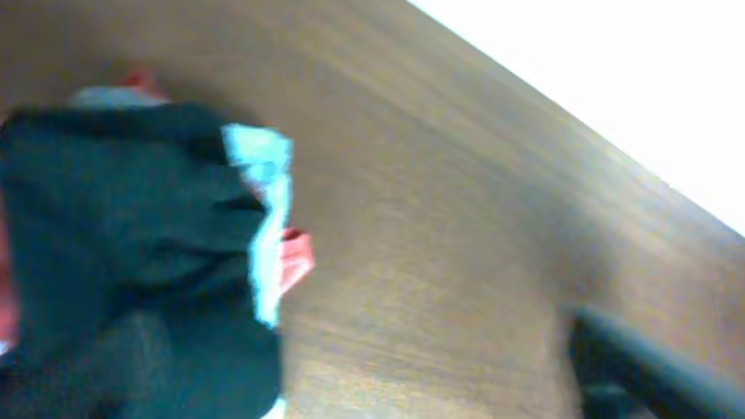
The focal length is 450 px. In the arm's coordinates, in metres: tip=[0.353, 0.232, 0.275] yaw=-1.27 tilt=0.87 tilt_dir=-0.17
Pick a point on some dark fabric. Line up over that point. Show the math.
Dark fabric: pixel (172, 200)
Where the gripper would land: (178, 309)
Error right in the picture ≈ -0.026 m
Error up in the picture ≈ 0.056 m
Picture right, in the arm's axes = (cos(yaw), sin(yaw)) = (cos(-1.27), sin(-1.27)) = (0.296, -0.955)
Picture up, in the arm's axes = (-sin(yaw), cos(yaw)) = (0.955, 0.296)
Move = error right * picture right + error up * picture up = -0.026 * (0.296, -0.955) + 0.056 * (0.955, 0.296) = (0.046, 0.041) m
New position = tip + move = (0.353, 0.232) + (0.046, 0.041) = (0.399, 0.273) m
Length of the move = sqrt(0.046^2 + 0.041^2) = 0.062 m
Lined up to begin with (within 0.02 m)? 0.062 >= 0.02, so no
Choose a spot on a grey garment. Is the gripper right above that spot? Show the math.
Grey garment: pixel (95, 97)
Where the gripper would land: (178, 309)
Error right in the picture ≈ -0.078 m
Error up in the picture ≈ 0.147 m
Picture right, in the arm's axes = (cos(yaw), sin(yaw)) = (cos(-1.27), sin(-1.27)) = (0.296, -0.955)
Picture up, in the arm's axes = (-sin(yaw), cos(yaw)) = (0.955, 0.296)
Move = error right * picture right + error up * picture up = -0.078 * (0.296, -0.955) + 0.147 * (0.955, 0.296) = (0.117, 0.118) m
New position = tip + move = (0.353, 0.232) + (0.117, 0.118) = (0.470, 0.350) m
Length of the move = sqrt(0.117^2 + 0.118^2) = 0.166 m
Lined up (within 0.02 m)? 0.166 >= 0.02, so no
